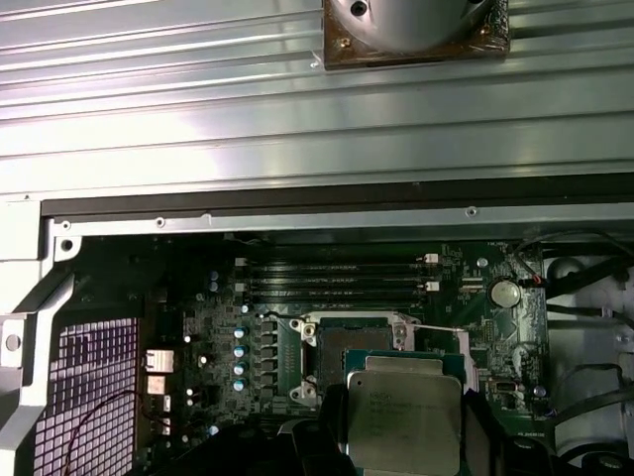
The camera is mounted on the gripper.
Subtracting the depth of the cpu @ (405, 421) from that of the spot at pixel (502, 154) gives 18.1 centimeters.
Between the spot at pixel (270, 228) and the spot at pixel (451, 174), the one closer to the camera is the spot at pixel (270, 228).
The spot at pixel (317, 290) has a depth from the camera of 31.6 centimeters.
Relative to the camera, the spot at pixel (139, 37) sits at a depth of 39.8 centimeters.
